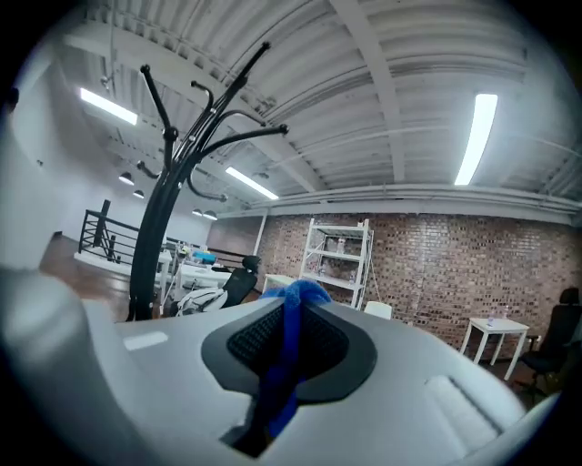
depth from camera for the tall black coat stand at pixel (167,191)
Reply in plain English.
That's 0.20 meters.

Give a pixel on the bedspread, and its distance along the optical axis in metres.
I can't find the bedspread in this picture.

